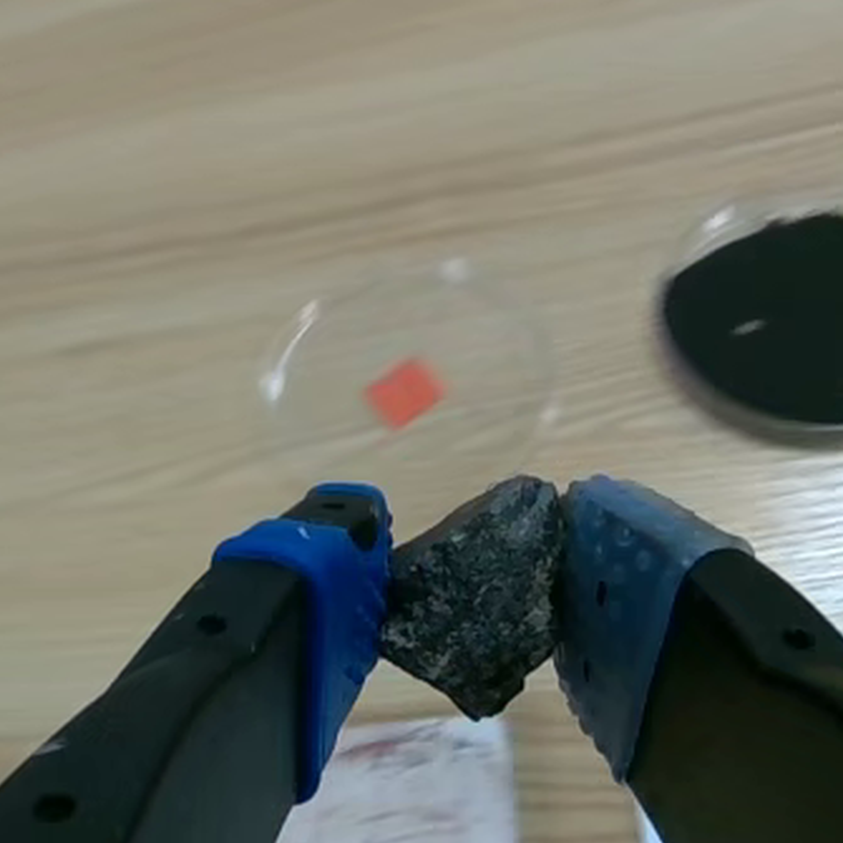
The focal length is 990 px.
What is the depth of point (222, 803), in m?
0.093
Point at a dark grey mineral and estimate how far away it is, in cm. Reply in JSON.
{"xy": [469, 622], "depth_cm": 13.0}
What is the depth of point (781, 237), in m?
0.298
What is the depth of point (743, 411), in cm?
27.5
